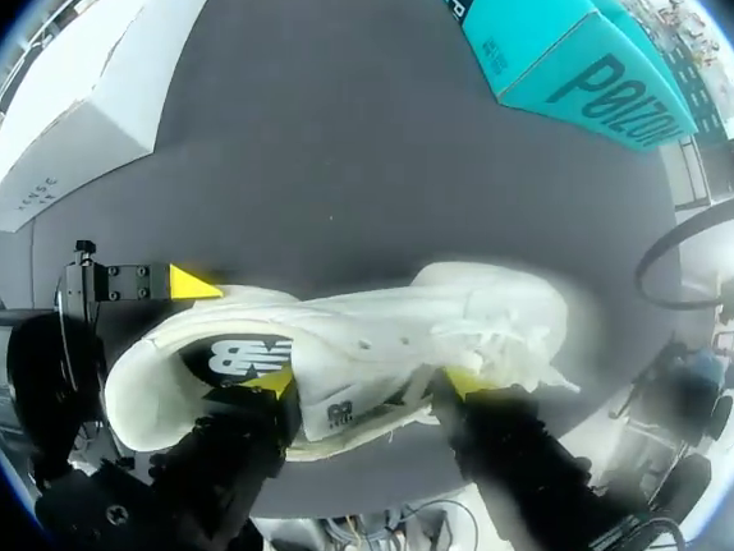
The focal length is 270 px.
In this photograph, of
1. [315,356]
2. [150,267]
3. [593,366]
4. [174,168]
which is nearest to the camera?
[315,356]

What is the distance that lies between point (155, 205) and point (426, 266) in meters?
0.23

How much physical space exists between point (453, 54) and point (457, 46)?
19 millimetres

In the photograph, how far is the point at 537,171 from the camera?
0.701 ft

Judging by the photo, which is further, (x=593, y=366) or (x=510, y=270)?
(x=593, y=366)

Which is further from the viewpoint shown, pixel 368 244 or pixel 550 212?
pixel 550 212

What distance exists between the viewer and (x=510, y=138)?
0.688 ft

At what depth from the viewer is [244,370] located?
14.2 cm

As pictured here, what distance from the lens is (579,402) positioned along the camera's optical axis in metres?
0.23

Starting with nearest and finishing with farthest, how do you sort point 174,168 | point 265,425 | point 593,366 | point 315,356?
point 265,425, point 315,356, point 174,168, point 593,366

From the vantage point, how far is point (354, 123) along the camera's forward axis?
0.19 m

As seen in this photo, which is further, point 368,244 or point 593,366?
point 593,366

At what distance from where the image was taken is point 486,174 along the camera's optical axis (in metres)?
0.20

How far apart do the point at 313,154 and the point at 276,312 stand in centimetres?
13.5

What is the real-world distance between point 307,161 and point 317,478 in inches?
10.48

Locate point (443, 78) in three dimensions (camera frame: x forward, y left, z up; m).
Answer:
(0.200, -0.071, 0.188)

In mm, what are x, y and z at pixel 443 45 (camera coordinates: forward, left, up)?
(201, -79, 245)

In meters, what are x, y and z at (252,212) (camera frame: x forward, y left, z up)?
(0.180, 0.083, 0.045)

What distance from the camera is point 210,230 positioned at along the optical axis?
6.93 inches

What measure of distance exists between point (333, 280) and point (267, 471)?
0.447ft

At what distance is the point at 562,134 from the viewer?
8.68 inches

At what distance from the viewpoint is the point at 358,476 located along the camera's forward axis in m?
0.19

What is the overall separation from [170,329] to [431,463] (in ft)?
0.78
